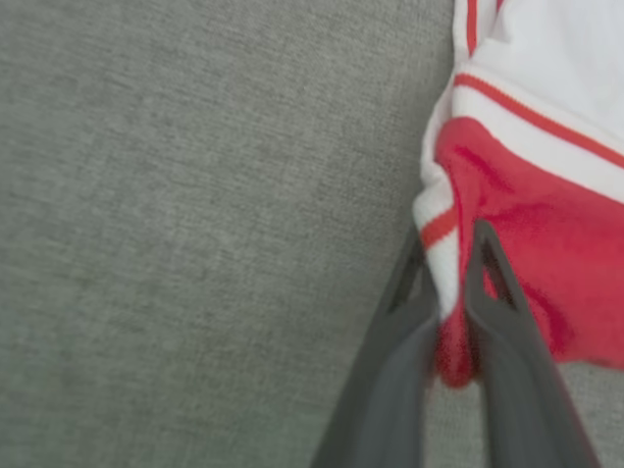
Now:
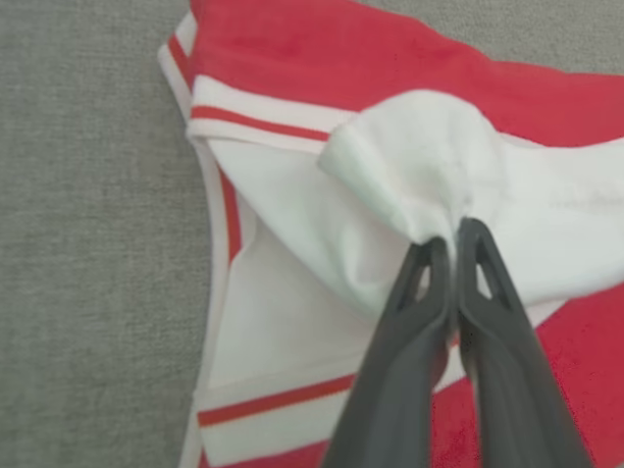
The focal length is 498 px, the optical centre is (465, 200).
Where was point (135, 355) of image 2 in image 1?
[381, 146]
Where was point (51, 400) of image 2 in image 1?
[310, 151]
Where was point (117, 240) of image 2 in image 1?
[390, 52]
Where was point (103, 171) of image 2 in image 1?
out of view
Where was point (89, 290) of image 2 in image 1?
[360, 80]
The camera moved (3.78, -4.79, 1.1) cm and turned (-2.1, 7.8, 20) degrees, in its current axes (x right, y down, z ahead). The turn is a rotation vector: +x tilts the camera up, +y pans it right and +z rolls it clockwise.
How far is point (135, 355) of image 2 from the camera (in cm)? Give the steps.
In image 1: (381, 146)
Lens distortion: too large to triangulate
Depth ≈ 12.6 cm
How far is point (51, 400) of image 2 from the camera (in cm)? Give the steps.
In image 1: (310, 151)
Lens distortion: too large to triangulate
Depth ≈ 11.5 cm
